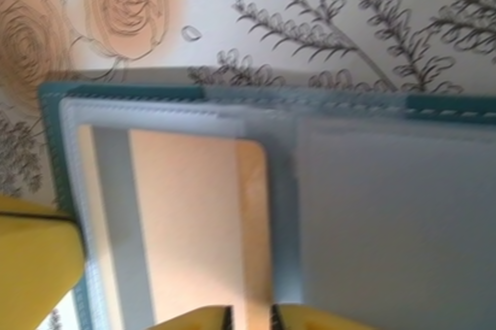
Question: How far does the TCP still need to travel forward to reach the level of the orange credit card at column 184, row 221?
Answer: ~0.6 inches

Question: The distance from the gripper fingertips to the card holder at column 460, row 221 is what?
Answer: ~1.9 inches

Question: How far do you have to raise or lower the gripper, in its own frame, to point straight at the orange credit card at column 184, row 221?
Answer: Up 0.6 inches

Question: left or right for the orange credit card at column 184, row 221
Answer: Left

